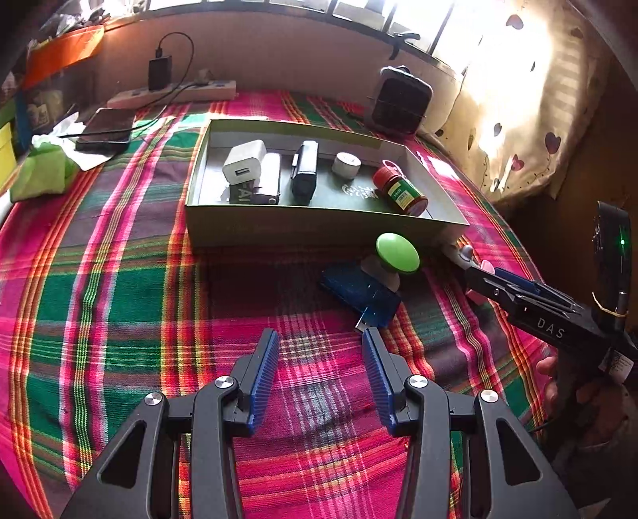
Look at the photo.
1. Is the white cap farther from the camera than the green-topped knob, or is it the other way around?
the white cap
